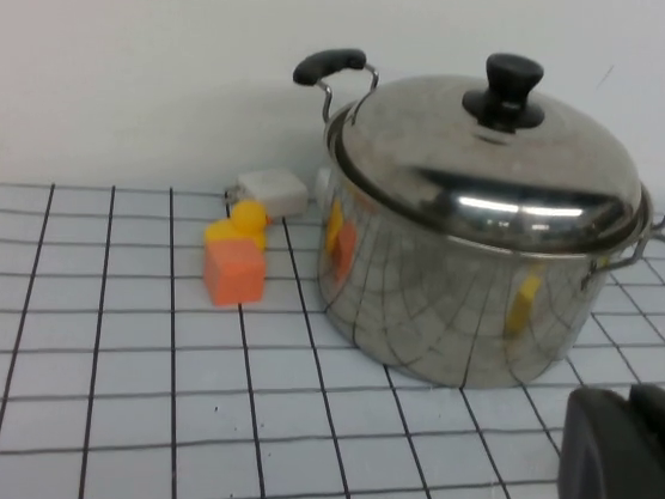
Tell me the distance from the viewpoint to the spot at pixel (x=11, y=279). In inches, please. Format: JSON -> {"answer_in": 21.1}
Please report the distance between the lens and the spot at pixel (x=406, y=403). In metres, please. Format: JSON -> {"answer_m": 0.489}
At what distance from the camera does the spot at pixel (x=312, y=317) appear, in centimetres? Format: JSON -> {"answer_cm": 55.1}
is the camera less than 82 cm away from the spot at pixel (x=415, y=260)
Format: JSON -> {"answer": true}
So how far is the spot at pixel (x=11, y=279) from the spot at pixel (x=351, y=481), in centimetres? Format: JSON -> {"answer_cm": 29.3}
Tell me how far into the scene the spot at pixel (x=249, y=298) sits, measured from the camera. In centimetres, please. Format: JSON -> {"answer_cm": 55.2}
